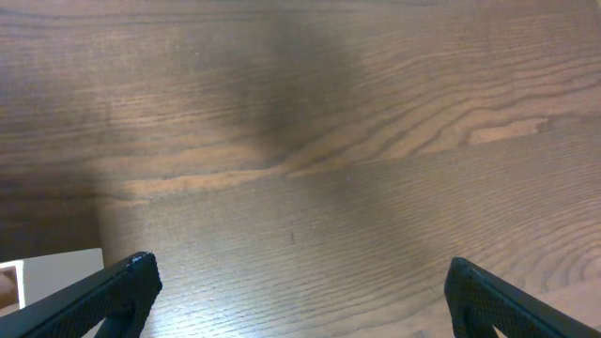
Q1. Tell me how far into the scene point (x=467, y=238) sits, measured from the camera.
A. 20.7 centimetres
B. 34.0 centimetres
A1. B

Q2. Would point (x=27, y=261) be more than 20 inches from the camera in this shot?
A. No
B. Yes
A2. A

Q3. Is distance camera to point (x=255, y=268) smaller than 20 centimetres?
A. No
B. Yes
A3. A

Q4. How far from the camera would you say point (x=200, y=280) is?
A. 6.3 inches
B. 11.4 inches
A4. B

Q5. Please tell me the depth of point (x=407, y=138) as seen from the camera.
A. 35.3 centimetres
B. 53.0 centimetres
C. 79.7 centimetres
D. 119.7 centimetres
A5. A

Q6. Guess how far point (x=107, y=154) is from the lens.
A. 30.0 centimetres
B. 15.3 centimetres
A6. A

